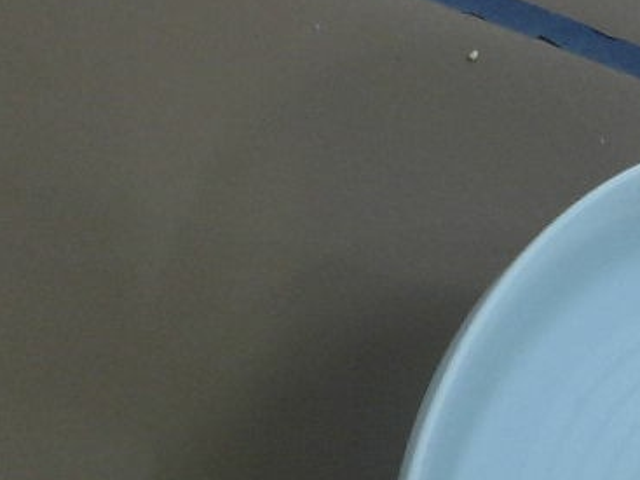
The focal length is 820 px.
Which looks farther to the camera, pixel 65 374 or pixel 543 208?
pixel 543 208

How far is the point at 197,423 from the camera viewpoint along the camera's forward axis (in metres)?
0.199

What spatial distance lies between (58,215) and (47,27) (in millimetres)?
45

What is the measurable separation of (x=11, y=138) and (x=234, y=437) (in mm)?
88

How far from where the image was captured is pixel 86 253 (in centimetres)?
19.2

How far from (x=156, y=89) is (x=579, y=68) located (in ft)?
0.403

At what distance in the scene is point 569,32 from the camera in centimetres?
23.6

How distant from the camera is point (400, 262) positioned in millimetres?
217

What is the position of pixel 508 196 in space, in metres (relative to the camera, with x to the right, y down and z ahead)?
(0.052, -0.012, 0.228)

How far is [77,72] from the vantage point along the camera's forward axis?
0.634 ft

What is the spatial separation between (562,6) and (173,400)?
15.5 cm

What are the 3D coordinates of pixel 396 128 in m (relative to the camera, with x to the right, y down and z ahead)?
(0.021, -0.030, 0.218)

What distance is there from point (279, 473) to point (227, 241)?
58mm

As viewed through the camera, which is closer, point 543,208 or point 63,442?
point 63,442

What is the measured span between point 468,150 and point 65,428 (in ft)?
0.407

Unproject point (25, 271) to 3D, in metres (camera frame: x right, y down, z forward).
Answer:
(-0.067, 0.007, 0.188)

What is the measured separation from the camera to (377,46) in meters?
0.217

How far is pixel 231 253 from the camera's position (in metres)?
0.203

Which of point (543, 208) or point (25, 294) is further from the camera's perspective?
point (543, 208)

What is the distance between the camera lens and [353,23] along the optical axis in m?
0.215

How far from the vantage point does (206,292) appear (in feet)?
0.658
